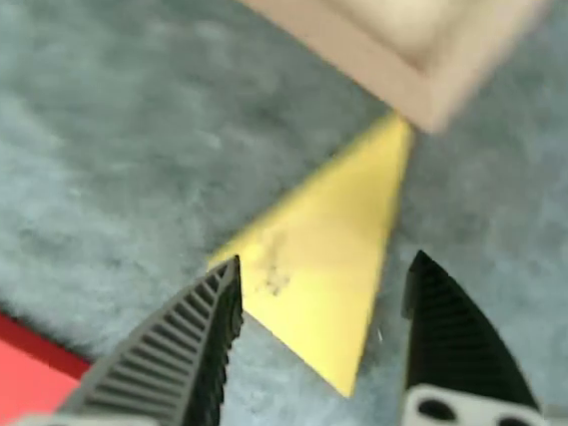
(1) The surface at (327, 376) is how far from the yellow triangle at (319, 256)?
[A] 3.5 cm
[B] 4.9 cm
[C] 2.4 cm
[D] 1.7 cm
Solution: [B]
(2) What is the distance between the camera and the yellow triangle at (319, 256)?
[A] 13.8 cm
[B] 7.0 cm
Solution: [A]
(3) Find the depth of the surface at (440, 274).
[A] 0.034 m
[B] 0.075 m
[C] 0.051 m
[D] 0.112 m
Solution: [D]
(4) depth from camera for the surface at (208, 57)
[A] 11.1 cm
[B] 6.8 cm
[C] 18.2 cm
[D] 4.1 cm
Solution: [A]
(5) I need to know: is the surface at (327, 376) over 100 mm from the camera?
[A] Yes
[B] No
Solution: [A]
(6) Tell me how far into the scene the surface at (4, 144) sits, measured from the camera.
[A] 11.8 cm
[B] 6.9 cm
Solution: [A]
